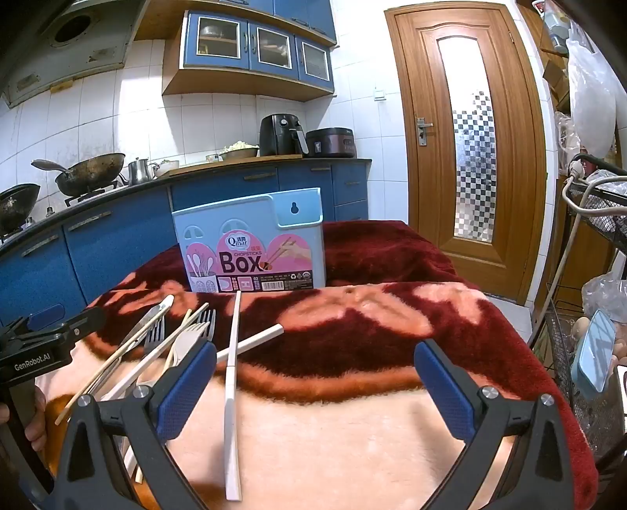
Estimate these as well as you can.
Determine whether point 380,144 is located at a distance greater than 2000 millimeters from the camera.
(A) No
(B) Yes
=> A
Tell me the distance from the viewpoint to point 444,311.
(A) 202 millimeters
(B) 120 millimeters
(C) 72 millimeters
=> A
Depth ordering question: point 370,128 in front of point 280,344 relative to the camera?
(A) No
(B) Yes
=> A
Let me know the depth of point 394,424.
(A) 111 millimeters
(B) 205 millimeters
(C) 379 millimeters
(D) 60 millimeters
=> A
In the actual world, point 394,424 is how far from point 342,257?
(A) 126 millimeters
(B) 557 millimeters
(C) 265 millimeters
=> C
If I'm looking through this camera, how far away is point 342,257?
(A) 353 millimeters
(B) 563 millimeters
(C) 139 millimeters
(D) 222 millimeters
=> A
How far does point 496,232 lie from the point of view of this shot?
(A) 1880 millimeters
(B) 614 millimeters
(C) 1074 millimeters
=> C
